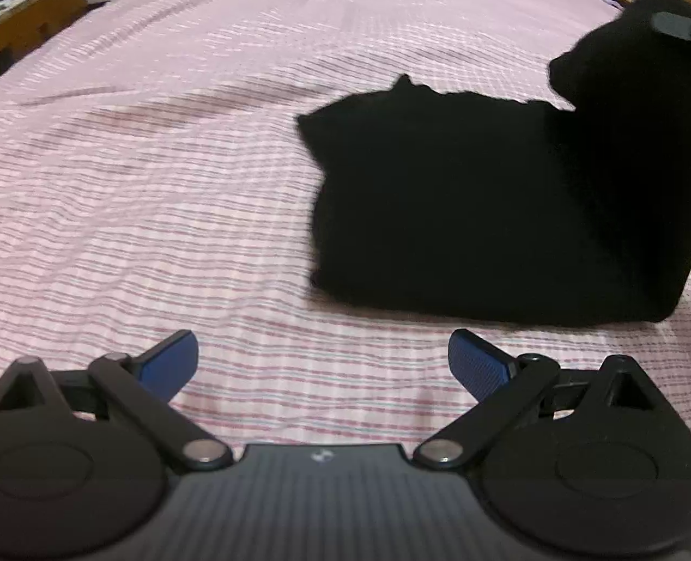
Give a pixel on a bed, and its distance along the optical axis in cm.

[154, 145], 30 centimeters

Is the distance from the camera to the point at [462, 40] smaller than the distance from the camera to the point at [17, 272]? Reply YES or NO.

NO

Estimate, in the real 3D scene, the distance from the black garment seen at [508, 205] to the point at [230, 234]. Roughly is fine.

Looks like 19 centimeters.

From this vantage point, how far off is the point at [334, 308]? Roughly is fine.

22 centimeters from the camera.

